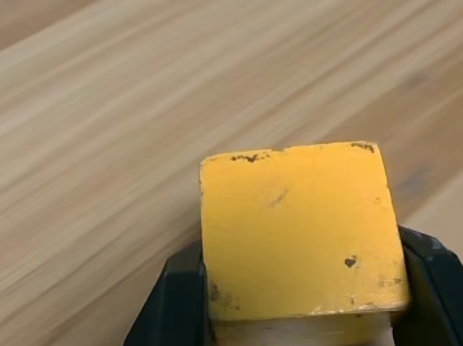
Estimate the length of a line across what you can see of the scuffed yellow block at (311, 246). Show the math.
Actual size: about 4.1 cm
Edge pixels: (202, 258), (398, 237)
Apparent size = sqrt((398 - 202)^2 + (258 - 237)^2) = 197 px
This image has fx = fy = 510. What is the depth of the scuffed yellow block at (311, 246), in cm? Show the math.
Depth = focal length * actual size / apparent size = 510 * 4.1 / 197 = 10.6 cm
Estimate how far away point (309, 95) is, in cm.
19.4
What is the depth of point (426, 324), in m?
0.095
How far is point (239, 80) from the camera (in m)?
0.195
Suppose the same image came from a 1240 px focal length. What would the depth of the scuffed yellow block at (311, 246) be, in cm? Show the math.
Depth = focal length * actual size / apparent size = 1240 * 4.1 / 197 = 25.8 cm
